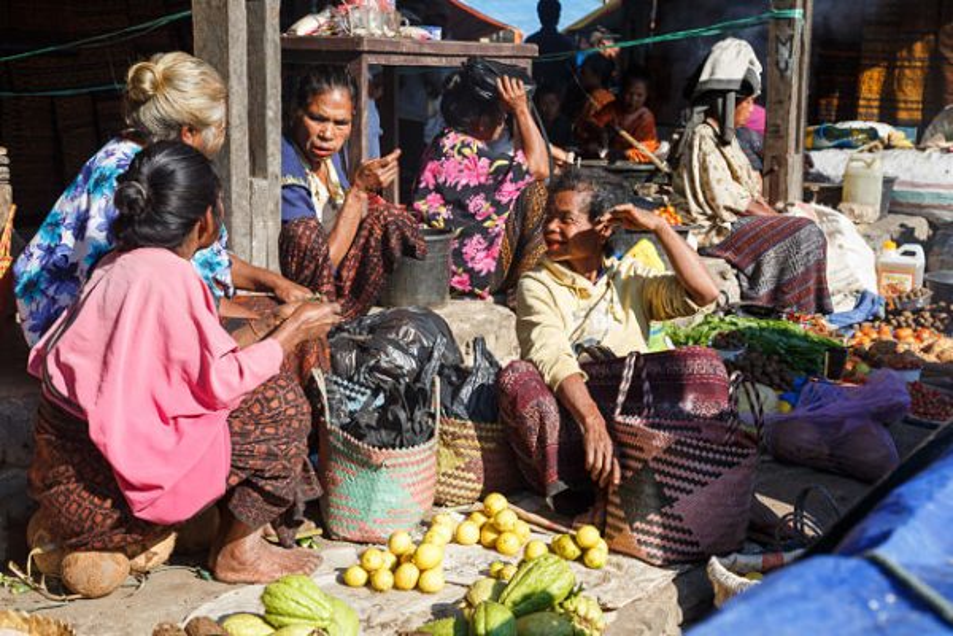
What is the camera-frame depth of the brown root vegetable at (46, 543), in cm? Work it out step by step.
Opposite edges: (31, 516), (57, 576)
Real span parallel to the image plane ≈ 20.9 cm
Span in the image = √((57 − 31)² + (576 − 516)²) = 65 px
Focal length ≈ 1130 px
Depth = focal length × real span / span in the image = 1130 × 20.9 / 65 = 363.3 cm
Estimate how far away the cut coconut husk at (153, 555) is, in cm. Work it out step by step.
Opposite edges: (130, 571), (176, 540)
Real span parallel to the image plane ≈ 18.1 cm
Span in the image = √((176 − 130)² + (571 − 540)²) = 55 px
Depth = focal length × real span / span in the image = 1130 × 18.1 / 55 = 371.9 cm
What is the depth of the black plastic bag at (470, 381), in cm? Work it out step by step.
Opposite edges: (475, 337), (475, 422)
Real span parallel to the image plane ≈ 32.7 cm
Span in the image = 422 − 337 = 85 px
Depth = focal length × real span / span in the image = 1130 × 32.7 / 85 = 434.7 cm
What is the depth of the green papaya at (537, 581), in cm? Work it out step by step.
Opposite edges: (512, 613), (567, 561)
Real span parallel to the image plane ≈ 22.2 cm
Span in the image = √((567 − 512)² + (613 − 561)²) = 76 px
Depth = focal length × real span / span in the image = 1130 × 22.2 / 76 = 330.1 cm
